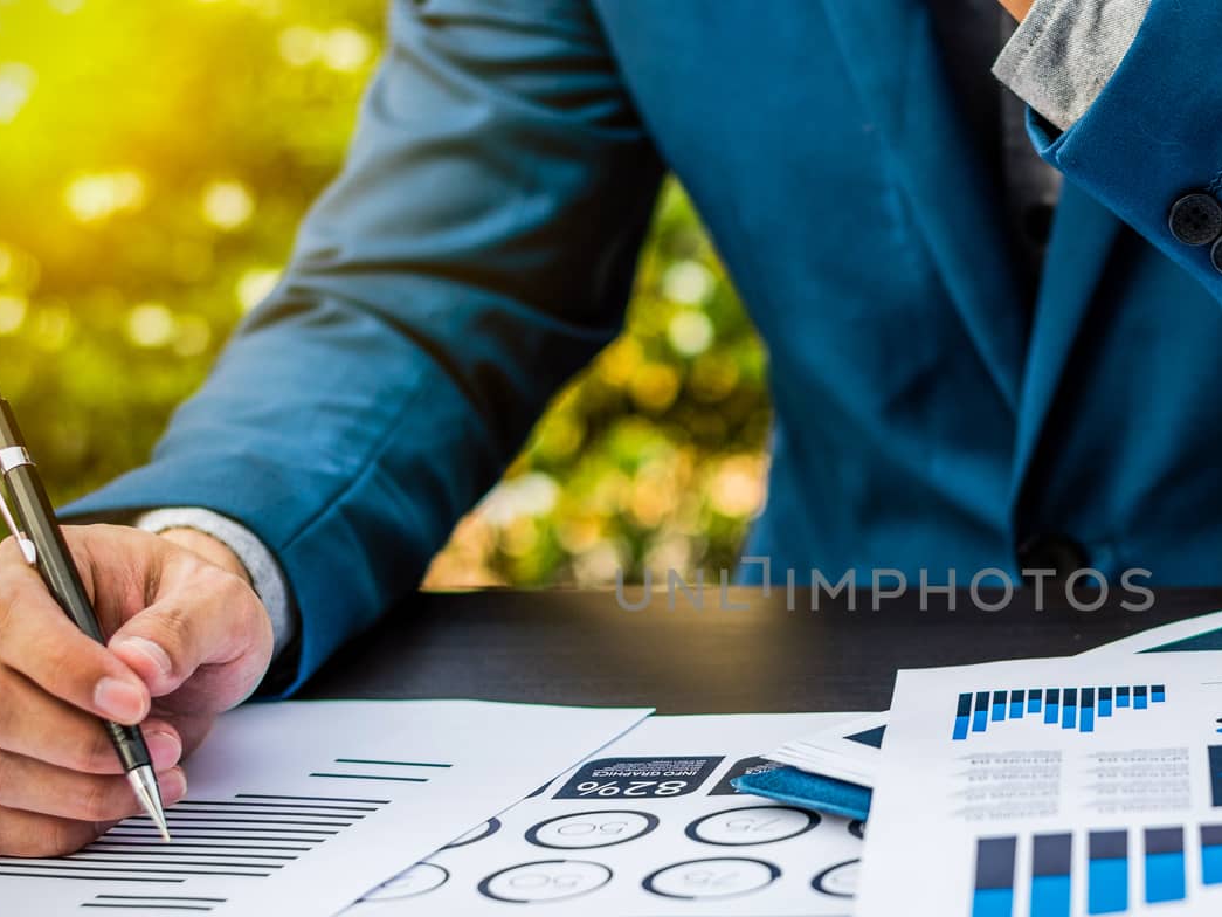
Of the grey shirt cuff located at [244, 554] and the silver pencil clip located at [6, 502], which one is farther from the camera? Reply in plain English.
Of the silver pencil clip located at [6, 502] and the grey shirt cuff located at [244, 554], the more remote from the camera is the grey shirt cuff.
